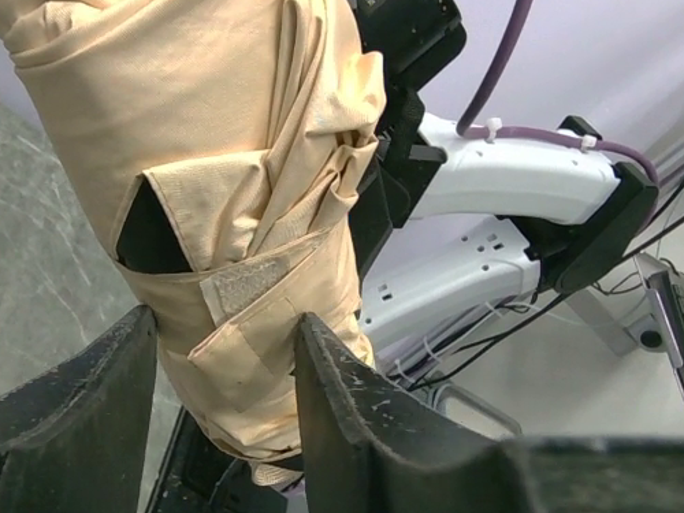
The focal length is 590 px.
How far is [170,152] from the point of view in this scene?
10.0cm

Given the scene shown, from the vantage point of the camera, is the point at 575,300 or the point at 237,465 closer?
the point at 237,465

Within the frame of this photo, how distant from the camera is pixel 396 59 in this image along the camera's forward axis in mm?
302

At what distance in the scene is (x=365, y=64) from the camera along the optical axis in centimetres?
11.8

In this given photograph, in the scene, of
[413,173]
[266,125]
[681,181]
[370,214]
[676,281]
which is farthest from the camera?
[681,181]

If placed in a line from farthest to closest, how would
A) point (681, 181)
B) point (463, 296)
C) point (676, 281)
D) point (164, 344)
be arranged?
point (681, 181)
point (676, 281)
point (463, 296)
point (164, 344)

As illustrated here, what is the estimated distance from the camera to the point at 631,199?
0.472 m

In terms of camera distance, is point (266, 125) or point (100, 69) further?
point (266, 125)

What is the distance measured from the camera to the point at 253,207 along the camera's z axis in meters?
0.114

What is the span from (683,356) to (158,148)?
651 mm

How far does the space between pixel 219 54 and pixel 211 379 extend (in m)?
0.080

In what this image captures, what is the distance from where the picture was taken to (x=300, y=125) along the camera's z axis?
0.348ft

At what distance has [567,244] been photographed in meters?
0.513

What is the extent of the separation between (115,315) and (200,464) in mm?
174

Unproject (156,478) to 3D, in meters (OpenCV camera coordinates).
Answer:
(-0.159, 0.190, 0.488)

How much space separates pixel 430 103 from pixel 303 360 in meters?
0.649

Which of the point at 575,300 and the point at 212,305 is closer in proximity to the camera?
the point at 212,305

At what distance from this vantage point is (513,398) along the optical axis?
1042 mm

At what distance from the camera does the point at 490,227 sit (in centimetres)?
53.8

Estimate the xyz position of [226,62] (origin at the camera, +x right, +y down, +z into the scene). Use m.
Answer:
(-0.020, -0.033, 0.098)

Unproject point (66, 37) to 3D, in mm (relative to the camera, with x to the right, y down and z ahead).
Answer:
(-41, -33, 83)

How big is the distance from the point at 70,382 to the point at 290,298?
5.6 cm

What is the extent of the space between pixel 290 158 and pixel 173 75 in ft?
0.085
